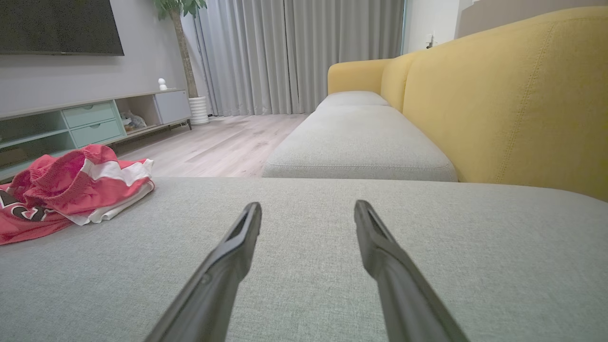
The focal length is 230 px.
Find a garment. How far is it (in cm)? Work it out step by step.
Position in the image: (71, 187)
Opposite edges: (64, 155), (82, 225)
Apparent size = sqrt((82 - 64)^2 + (225 - 155)^2) = 72 px
Physical size ≈ 11.2 cm
Distance = focal length * physical size / apparent size = 230 * 11.2 / 72 = 35.8 cm
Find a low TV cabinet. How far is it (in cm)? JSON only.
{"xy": [90, 120], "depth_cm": 184.1}
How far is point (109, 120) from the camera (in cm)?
198.9
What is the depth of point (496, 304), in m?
0.197
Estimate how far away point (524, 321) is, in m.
0.182
